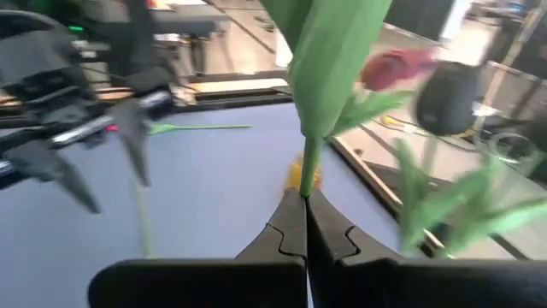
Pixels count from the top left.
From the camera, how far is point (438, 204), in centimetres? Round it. around 20 centimetres
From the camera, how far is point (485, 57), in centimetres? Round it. around 285 centimetres
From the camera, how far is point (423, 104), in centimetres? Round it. around 18 centimetres
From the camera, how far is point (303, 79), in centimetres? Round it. around 9 centimetres
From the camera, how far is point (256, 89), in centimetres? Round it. around 87 centimetres
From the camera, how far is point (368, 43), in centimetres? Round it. around 9 centimetres
